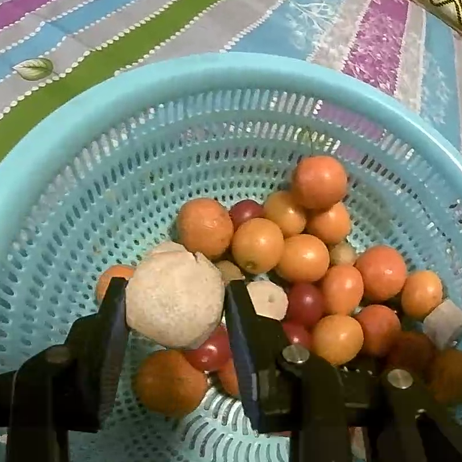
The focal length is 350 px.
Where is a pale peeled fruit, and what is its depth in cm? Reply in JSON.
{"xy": [175, 292], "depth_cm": 10.3}
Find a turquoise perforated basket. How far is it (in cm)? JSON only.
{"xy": [96, 184], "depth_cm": 19.4}
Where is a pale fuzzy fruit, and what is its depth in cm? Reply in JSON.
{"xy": [269, 300], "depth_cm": 21.6}
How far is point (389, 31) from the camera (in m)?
0.434
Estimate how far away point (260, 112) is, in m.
0.225
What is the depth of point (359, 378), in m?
0.068
